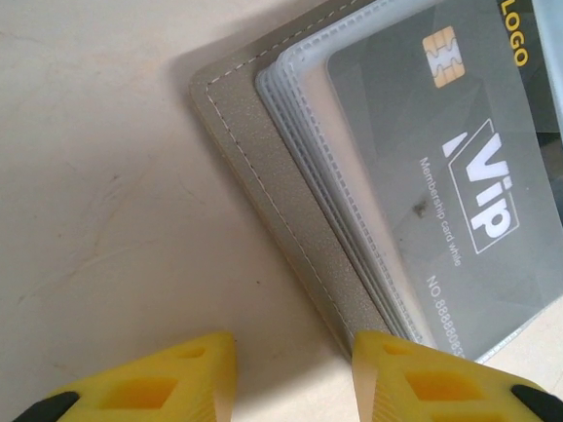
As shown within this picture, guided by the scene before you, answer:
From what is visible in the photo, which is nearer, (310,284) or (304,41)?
(304,41)

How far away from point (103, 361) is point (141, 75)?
0.062 meters

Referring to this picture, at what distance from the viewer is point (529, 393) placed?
0.198 feet

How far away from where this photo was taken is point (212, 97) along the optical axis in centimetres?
8.2

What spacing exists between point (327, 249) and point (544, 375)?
98 millimetres

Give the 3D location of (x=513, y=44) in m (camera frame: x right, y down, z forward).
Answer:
(0.055, -0.039, 0.088)

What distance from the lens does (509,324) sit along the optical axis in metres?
0.104

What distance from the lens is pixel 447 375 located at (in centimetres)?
7.0

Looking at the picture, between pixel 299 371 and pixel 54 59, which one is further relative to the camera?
pixel 299 371

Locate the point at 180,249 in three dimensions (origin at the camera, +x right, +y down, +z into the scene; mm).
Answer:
(-22, 8, 85)

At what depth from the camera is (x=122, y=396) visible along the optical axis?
2.66 inches

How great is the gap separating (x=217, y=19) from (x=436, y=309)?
0.277 feet

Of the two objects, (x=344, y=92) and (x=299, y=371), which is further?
(x=299, y=371)

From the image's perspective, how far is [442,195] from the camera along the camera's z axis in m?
0.089

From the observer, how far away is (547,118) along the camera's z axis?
0.096m

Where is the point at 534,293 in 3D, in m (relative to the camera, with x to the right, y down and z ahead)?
(0.071, 0.023, 0.105)

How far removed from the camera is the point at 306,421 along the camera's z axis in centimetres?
10.3

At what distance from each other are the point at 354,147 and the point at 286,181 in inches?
0.71

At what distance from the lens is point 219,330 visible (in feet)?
0.299

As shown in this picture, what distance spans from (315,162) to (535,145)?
0.194 ft

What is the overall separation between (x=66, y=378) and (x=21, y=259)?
0.091ft
